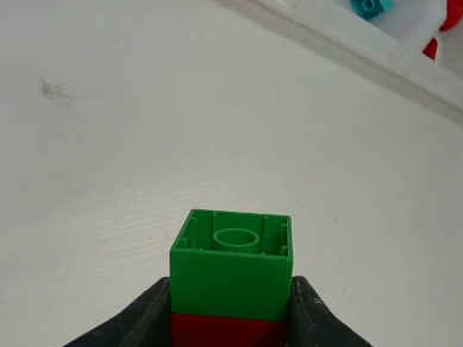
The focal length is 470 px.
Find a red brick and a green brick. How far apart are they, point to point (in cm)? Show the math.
Red brick: at (226, 346), depth ≈ 12.8 cm
Green brick: at (232, 265), depth ≈ 11.8 cm
Gap across the image ≈ 2.3 cm
Depth gap = 12.8 − 11.8 = 1.0 cm
Total distance = √(gap across the image² + depth gap²) = √(2.3² + 1.0²) = 2.5 cm
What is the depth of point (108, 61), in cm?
34.9
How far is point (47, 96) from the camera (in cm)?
32.2
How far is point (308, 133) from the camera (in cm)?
44.5
